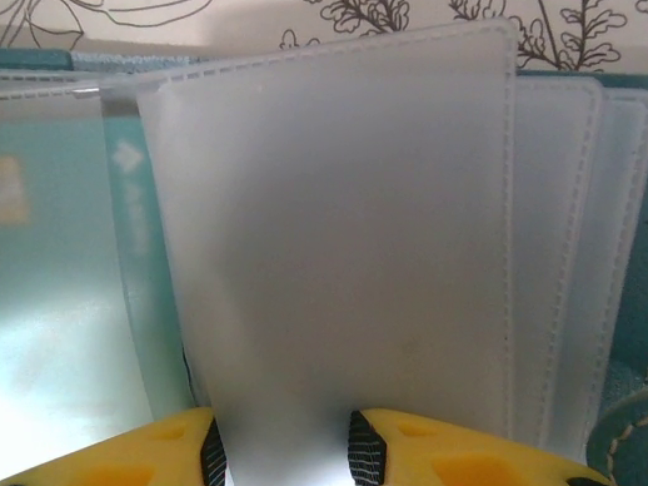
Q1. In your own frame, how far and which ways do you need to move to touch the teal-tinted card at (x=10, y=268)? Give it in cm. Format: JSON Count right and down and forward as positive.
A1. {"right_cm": -4.7, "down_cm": -3.4, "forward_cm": 0.2}

